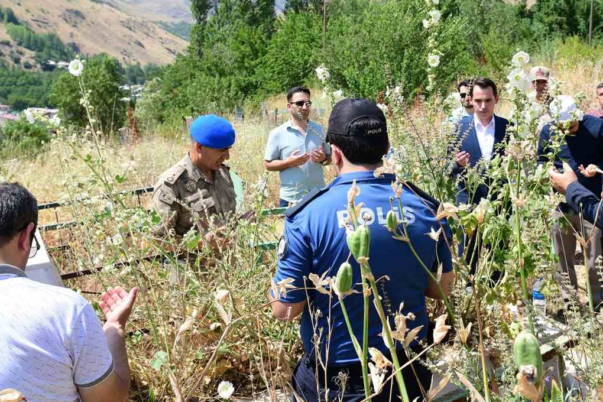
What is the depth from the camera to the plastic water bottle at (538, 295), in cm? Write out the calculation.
Opposite edges: (538, 278), (541, 316)
True span across the view ≈ 15.4 cm
Apparent span = √((541 - 538)² + (316 - 278)²) = 38 px
Focal length ≈ 580 px
Depth = focal length × true span / apparent span = 580 × 15.4 / 38 = 235.1 cm
